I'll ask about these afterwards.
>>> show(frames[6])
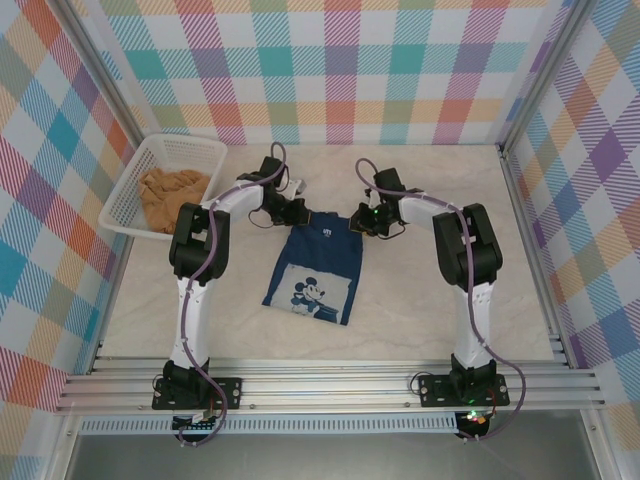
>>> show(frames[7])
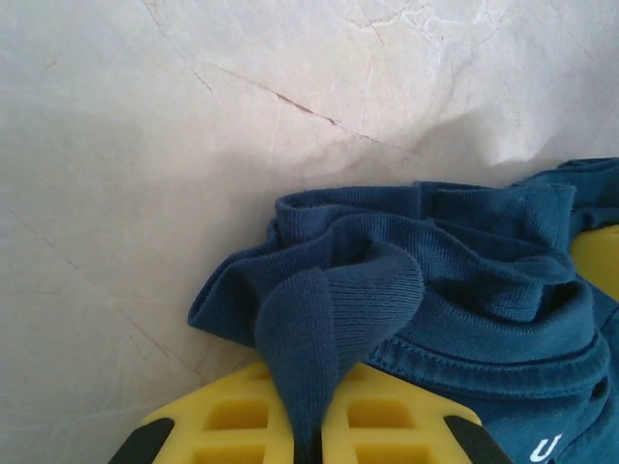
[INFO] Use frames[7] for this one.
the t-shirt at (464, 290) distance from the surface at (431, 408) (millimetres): 37
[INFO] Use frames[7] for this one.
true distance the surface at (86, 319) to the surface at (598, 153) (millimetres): 206
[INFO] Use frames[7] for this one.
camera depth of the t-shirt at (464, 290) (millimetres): 94
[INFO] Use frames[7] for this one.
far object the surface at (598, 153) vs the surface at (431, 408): surface at (598, 153)
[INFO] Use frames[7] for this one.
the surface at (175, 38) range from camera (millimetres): 72
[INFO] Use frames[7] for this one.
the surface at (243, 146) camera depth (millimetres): 83
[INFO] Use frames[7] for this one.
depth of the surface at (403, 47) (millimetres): 102
